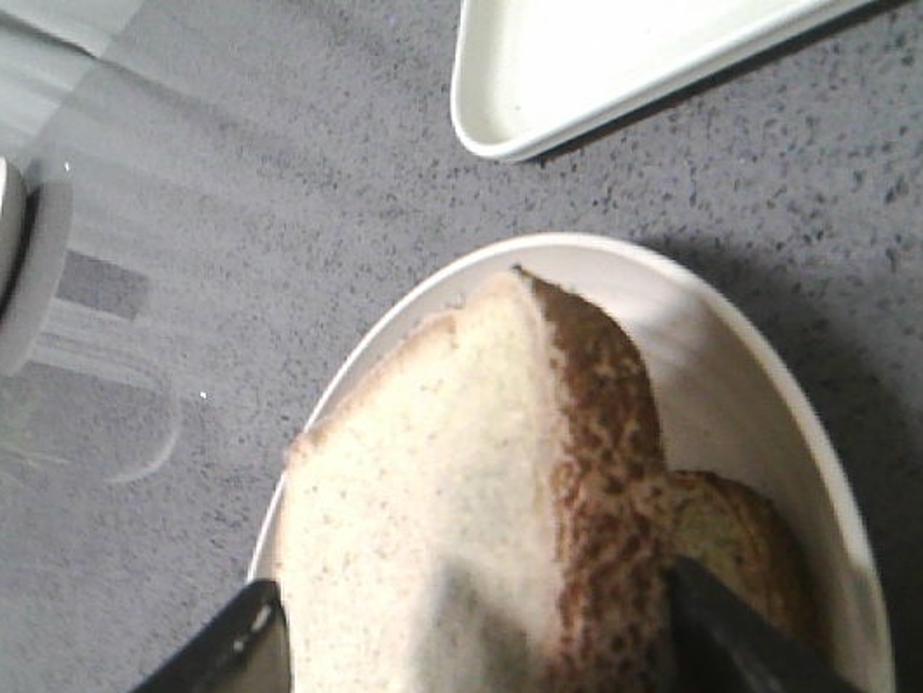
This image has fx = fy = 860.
Should the arm shift up or down, in the image from its camera, to be aimed at the bread at (487, 515)?
A) down
B) up
B
What horizontal-and-vertical displacement aligns the gripper with the white plate at (738, 419)?
A) 2.0 inches to the right; 0.3 inches up
B) 2.0 inches to the left; 0.3 inches up
A
What's the along-axis gap between the gripper tips and the white plate at (738, 419)?
A) 1.3 inches
B) 2.2 inches
B
Along the gripper's pointing direction, how far is the fingertip plane from the bread at (487, 515)?
0.3 inches
